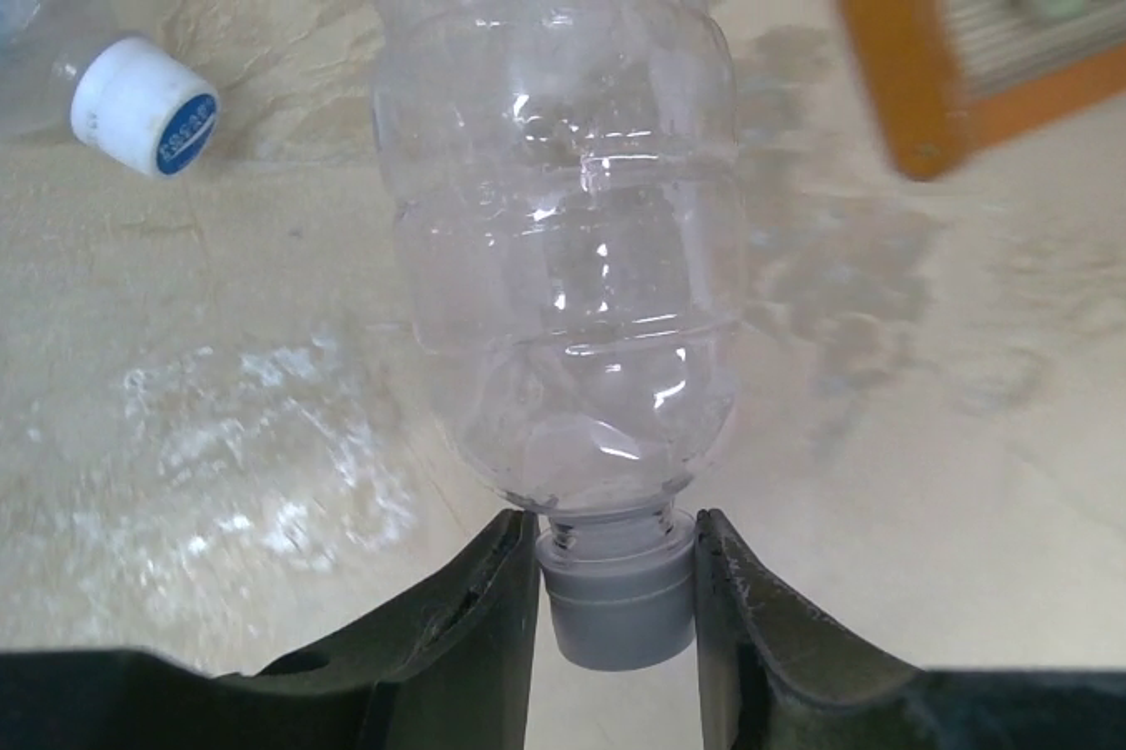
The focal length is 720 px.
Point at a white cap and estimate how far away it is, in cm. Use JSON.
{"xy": [143, 100], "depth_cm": 17.3}
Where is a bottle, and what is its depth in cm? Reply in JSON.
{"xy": [554, 103], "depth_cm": 12.0}
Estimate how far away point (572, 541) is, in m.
0.13
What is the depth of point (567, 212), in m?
0.12
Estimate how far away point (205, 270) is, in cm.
21.9
